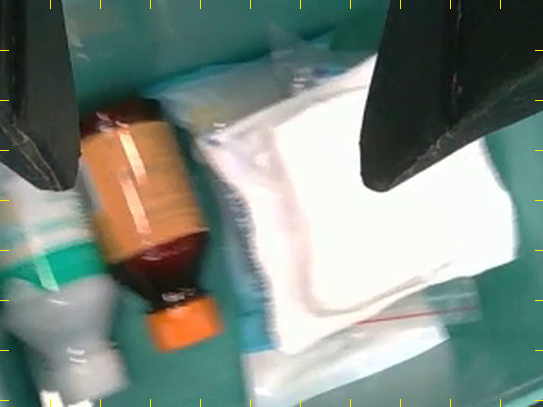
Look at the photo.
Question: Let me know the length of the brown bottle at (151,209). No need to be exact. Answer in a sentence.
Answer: The real-world length of the brown bottle at (151,209) comes to approximately 10 centimeters.

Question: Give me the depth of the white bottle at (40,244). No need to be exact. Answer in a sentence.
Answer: The white bottle at (40,244) has a depth from the camera of 26 centimeters.

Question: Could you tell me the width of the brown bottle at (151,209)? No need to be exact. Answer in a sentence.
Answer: The real-world width of the brown bottle at (151,209) is close to 4 centimeters.

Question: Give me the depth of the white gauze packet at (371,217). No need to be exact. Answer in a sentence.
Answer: The white gauze packet at (371,217) lies at roughly 26 centimeters from the camera.

